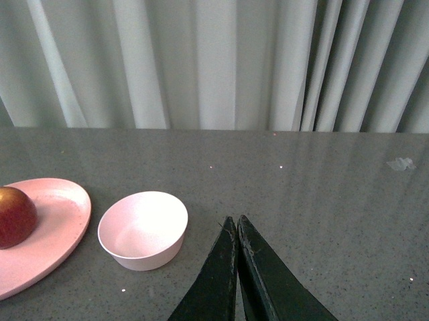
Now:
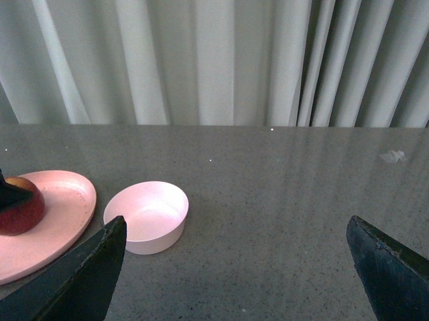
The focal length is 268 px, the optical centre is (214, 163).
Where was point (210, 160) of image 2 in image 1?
[211, 166]
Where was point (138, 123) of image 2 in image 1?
[137, 127]
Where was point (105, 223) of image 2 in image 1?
[100, 235]
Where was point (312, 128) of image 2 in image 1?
[315, 133]
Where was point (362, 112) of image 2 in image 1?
[368, 117]
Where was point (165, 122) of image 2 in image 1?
[165, 126]
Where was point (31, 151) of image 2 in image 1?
[26, 156]
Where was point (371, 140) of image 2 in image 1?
[376, 146]
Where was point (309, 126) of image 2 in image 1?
[313, 130]
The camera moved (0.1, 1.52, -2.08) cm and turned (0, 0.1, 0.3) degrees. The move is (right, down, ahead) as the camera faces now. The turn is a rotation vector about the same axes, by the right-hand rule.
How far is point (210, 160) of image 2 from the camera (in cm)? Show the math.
In image 1: (211, 166)
Lens distortion: small
Corrected for the turn = (211, 166) rotated by (0, -0.1, -0.3) degrees = (211, 166)
Shift in y = 166 - 160 = 6 px, too small to triangulate
Depth ≈ 58.0 cm
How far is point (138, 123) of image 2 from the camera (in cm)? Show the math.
In image 1: (137, 127)
Lens distortion: small
Corrected for the turn = (137, 127) rotated by (0, -0.1, -0.3) degrees = (136, 127)
Shift in y = 127 - 123 = 4 px, too small to triangulate
Depth ≈ 74.3 cm
